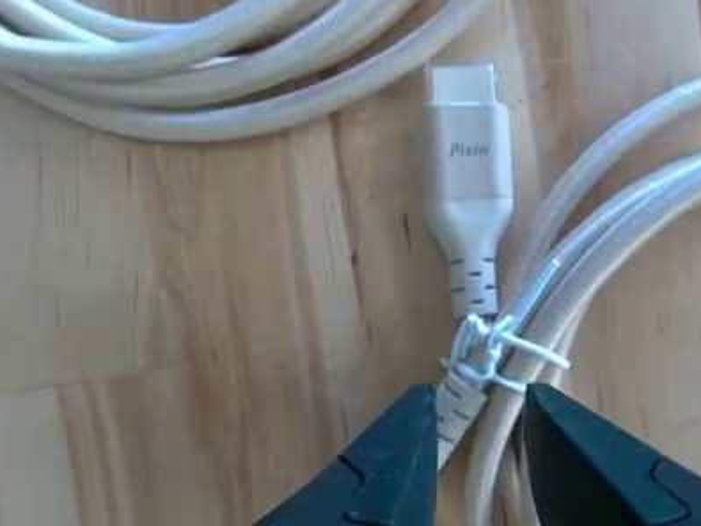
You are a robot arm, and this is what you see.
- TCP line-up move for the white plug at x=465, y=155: 0.1 in to the left, 1.7 in up
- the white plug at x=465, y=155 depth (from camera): 4.9 in
